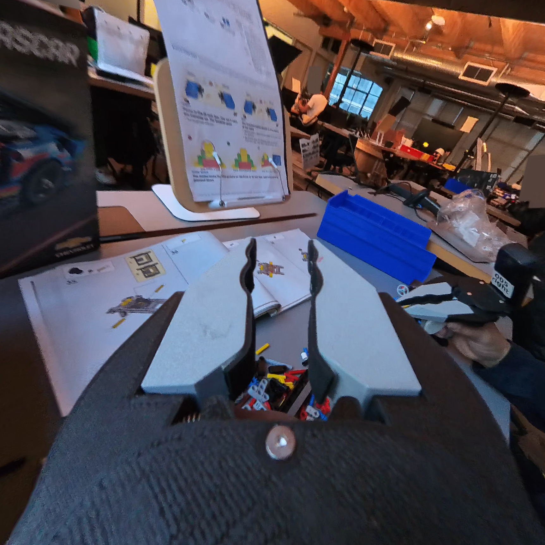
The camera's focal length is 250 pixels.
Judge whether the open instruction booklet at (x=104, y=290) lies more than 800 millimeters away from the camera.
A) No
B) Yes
A) No
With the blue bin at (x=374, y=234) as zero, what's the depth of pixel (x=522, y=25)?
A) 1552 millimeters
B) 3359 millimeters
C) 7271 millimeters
B) 3359 millimeters
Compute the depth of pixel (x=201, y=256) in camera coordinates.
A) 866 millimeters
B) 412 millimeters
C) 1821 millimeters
B) 412 millimeters
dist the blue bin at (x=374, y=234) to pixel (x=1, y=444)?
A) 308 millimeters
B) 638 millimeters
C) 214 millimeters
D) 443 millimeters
B) 638 millimeters
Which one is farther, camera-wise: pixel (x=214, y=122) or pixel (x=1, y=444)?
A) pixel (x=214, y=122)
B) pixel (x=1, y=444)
A) pixel (x=214, y=122)
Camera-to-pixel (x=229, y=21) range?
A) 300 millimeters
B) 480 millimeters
B) 480 millimeters
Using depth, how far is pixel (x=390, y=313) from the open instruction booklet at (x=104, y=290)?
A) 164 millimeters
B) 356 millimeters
B) 356 millimeters
